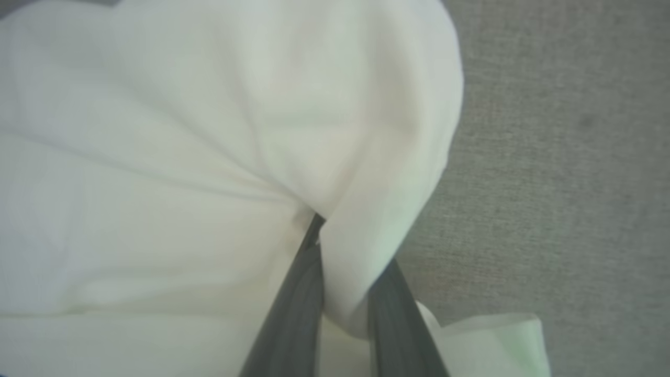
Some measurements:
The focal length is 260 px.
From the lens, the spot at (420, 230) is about 0.10 m away.
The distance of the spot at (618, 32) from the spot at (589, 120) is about 0.03 m.
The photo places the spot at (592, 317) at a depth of 0.10 m.
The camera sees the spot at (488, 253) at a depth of 0.10 m.
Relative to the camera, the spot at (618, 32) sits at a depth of 0.09 m.
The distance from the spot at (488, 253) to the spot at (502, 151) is 0.04 m.
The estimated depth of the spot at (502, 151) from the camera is 0.09 m.
